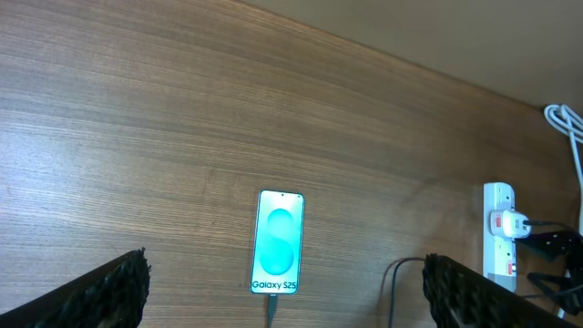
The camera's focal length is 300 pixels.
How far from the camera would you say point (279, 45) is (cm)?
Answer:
49.8 cm
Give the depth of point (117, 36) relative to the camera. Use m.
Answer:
0.415 m
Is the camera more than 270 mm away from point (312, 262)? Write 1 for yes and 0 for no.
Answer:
1
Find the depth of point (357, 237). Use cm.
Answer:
48.2 cm
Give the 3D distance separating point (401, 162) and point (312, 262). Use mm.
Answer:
243 mm
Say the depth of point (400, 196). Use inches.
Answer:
20.6 in
